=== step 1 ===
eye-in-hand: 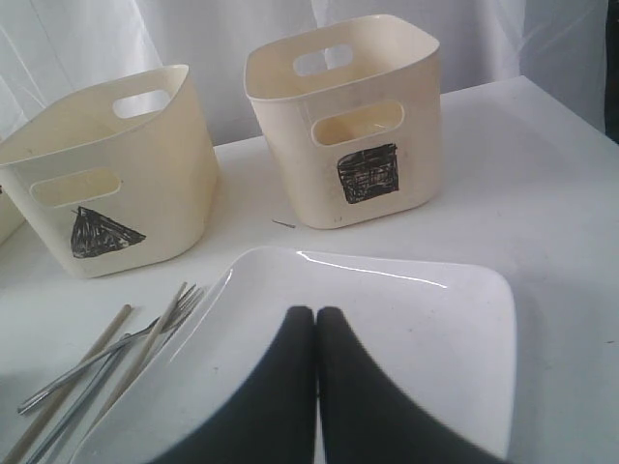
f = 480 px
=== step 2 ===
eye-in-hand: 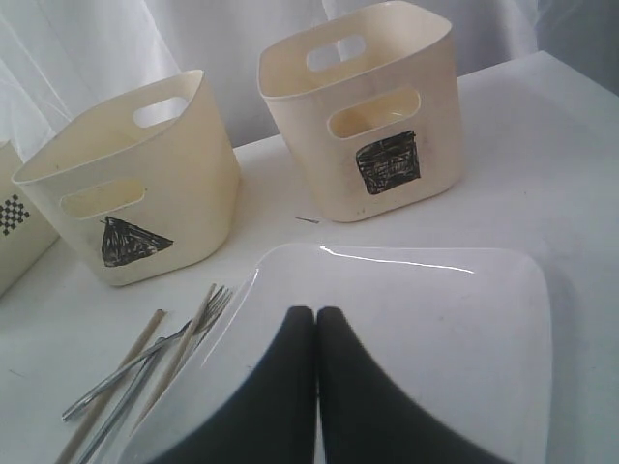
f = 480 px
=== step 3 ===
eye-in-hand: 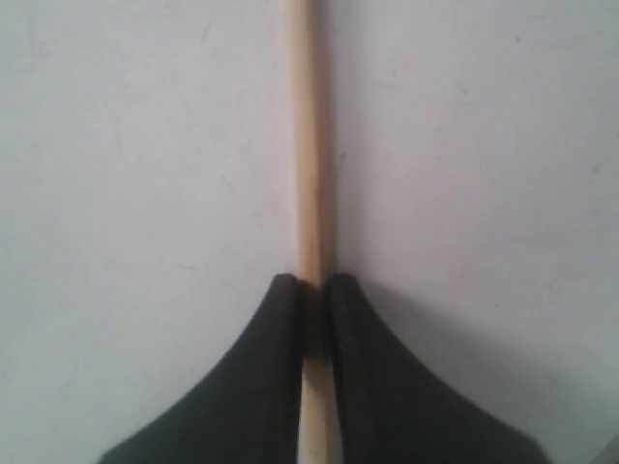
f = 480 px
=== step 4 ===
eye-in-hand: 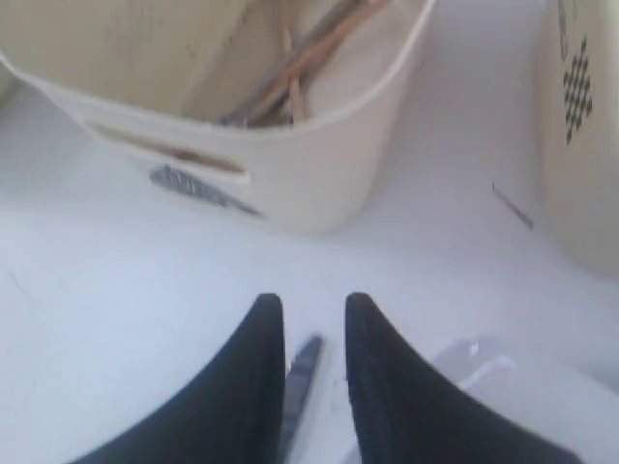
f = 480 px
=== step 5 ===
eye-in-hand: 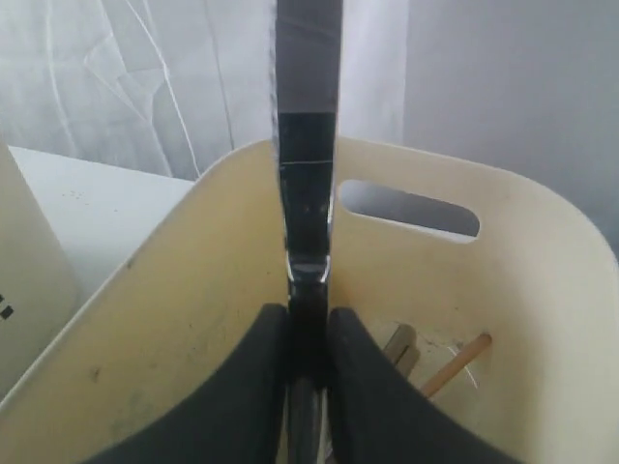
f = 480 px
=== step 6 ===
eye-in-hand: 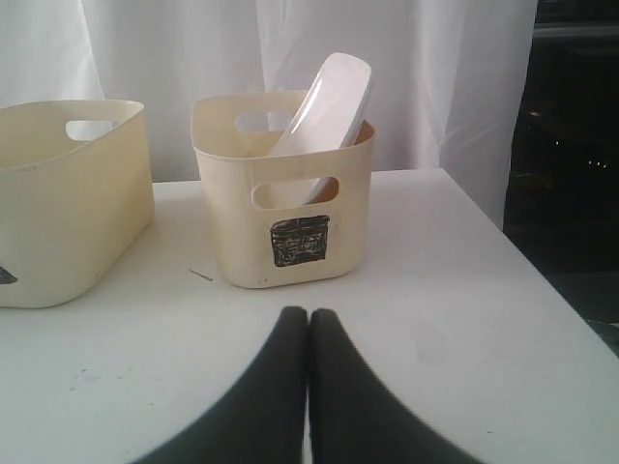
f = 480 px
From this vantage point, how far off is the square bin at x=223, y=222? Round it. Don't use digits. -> forty-four centimetres
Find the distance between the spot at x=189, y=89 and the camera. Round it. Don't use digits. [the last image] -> seventy-two centimetres
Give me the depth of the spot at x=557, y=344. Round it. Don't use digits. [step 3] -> thirteen centimetres
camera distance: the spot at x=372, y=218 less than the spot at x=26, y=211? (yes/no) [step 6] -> no
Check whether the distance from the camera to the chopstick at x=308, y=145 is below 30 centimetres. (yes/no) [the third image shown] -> yes
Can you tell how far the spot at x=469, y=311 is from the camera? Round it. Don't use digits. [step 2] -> thirty-three centimetres
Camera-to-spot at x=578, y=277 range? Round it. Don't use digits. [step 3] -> thirteen centimetres
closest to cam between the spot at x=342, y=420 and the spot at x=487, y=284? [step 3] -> the spot at x=342, y=420
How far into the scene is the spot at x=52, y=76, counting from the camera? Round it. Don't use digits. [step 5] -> forty-nine centimetres
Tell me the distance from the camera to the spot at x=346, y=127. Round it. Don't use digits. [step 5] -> forty centimetres
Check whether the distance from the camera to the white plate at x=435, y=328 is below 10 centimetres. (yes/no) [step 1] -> no
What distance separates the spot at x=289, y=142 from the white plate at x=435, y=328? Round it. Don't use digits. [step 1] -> seventeen centimetres
